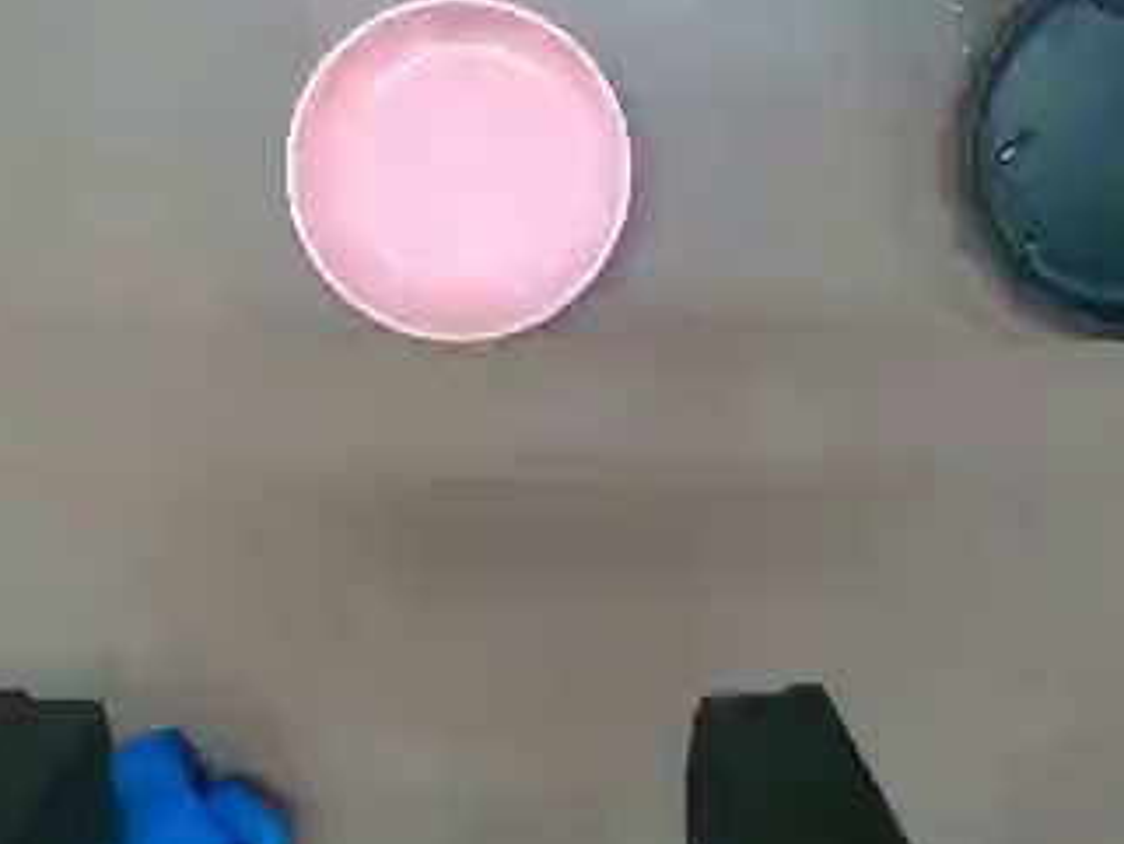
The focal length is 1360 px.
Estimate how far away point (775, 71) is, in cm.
56.9
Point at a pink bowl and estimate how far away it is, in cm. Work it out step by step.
Location: (460, 162)
Edges: (288, 169), (628, 169)
Apparent span = 628 - 288 = 340 px
Actual span ≈ 13.5 cm
Depth = focal length · actual span / apparent span = 1360 · 13.5 / 340 = 54.0 cm
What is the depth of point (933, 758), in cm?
62.0
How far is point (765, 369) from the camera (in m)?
0.590
